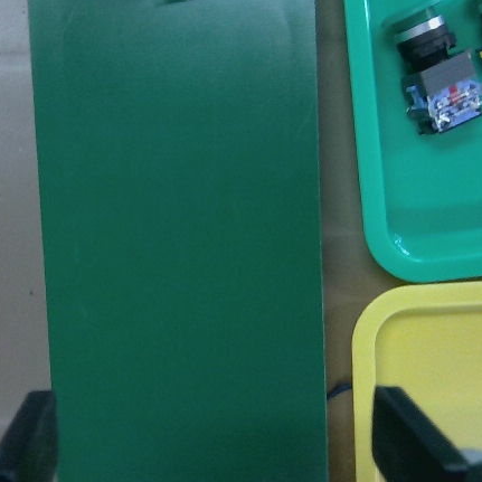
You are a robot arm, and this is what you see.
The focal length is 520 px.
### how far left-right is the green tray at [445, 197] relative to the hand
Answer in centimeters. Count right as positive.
16.9

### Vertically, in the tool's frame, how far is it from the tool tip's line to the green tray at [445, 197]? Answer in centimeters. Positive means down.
-5.2

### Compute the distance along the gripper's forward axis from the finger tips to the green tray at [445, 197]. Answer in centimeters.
18.9

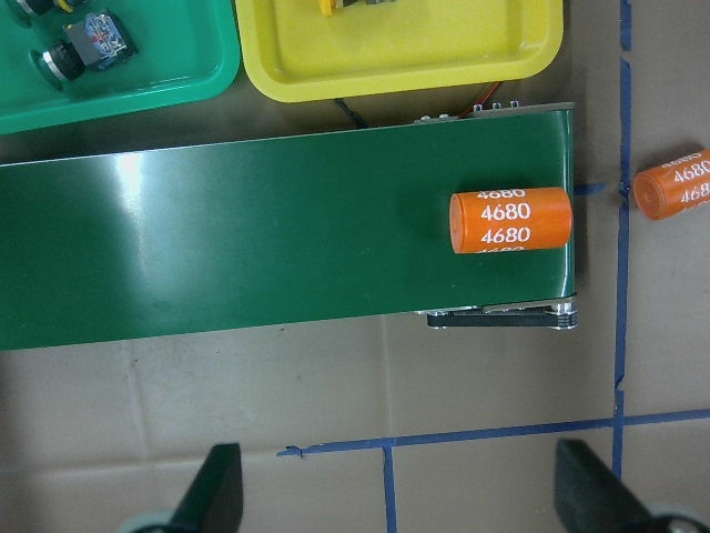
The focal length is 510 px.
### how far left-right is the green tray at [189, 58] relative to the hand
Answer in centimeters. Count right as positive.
-15.9

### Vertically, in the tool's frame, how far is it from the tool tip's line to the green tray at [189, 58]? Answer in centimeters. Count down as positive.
-21.2

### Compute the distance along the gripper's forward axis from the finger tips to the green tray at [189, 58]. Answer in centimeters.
30.6

